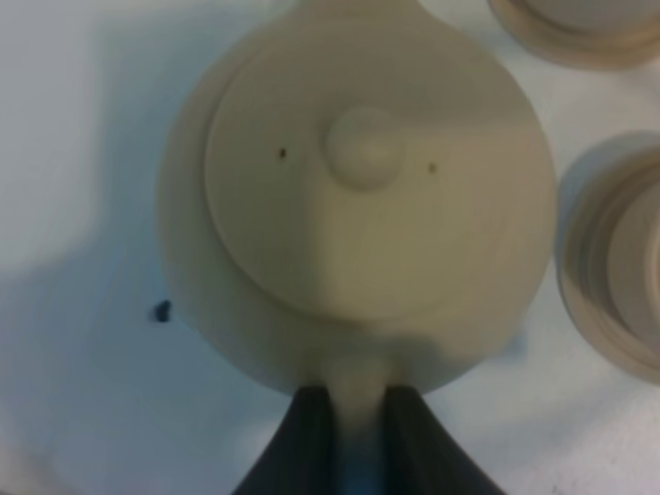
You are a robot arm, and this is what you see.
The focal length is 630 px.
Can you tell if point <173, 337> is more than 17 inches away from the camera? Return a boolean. false
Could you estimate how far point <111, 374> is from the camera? 18.3 centimeters
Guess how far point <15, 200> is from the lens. 18.7 centimeters
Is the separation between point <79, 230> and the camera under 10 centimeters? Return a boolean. false
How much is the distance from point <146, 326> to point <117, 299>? 1.2 centimeters
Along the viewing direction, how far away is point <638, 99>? 17.8 centimeters
